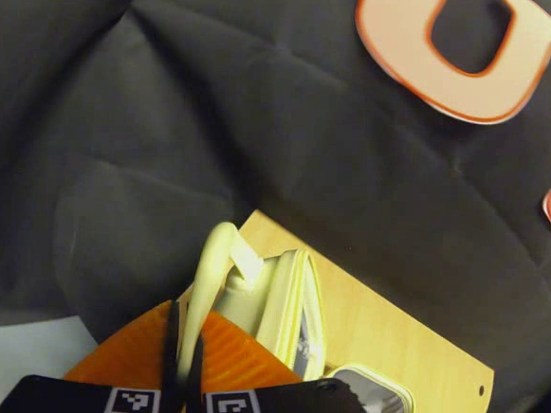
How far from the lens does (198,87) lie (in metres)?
0.503

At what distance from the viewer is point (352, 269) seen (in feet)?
2.294

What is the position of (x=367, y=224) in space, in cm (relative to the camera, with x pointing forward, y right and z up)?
(62.3, 19.7, -4.6)

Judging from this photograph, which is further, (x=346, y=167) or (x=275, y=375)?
(x=346, y=167)

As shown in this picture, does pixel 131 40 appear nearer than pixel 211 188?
Yes

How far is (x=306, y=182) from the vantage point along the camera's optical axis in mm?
608

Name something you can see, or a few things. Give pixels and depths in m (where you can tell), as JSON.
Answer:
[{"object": "suitcase", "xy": [290, 301]}, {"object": "pale cream handle", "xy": [205, 273]}, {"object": "booth", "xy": [5, 122], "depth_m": 0.310}, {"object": "light wooden table", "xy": [402, 339]}]

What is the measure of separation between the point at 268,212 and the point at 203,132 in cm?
24.5

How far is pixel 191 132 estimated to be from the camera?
22.04 inches

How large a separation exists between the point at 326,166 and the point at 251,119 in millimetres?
174

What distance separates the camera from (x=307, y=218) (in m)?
0.653

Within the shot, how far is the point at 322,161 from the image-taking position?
57.4cm

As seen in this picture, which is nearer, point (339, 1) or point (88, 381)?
point (88, 381)

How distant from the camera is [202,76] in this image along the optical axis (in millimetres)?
489

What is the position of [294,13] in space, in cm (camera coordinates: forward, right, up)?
(40.1, 5.7, 34.5)

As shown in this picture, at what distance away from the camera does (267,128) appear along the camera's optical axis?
555 mm

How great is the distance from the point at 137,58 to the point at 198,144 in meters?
0.229

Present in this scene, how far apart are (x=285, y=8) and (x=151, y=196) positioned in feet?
1.620
